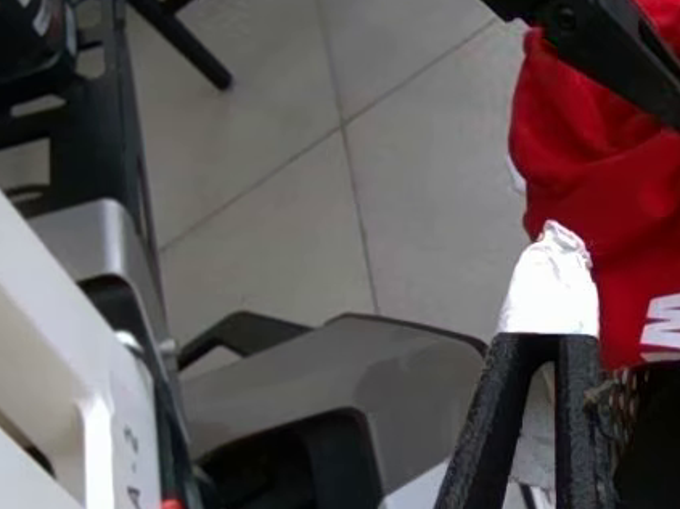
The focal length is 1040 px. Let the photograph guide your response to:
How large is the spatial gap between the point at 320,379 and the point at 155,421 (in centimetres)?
21.5

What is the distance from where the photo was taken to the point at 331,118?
1.318 metres

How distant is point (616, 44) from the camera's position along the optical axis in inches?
12.02

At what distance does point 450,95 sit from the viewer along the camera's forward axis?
118.5cm

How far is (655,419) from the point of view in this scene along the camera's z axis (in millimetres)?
447

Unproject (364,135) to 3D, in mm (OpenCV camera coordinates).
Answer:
(34, -139, 1257)

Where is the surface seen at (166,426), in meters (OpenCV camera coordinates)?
(-0.081, 0.085, 0.533)

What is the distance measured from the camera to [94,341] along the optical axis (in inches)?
18.88

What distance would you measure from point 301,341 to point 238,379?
57mm

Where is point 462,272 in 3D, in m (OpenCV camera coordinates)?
(0.125, 0.018, 1.050)

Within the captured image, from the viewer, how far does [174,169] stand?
1510mm

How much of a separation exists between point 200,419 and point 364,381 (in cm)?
15.8

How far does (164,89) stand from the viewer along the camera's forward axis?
163.1cm

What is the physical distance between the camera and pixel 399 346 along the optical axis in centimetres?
68.4

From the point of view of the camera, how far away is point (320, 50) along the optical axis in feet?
4.596
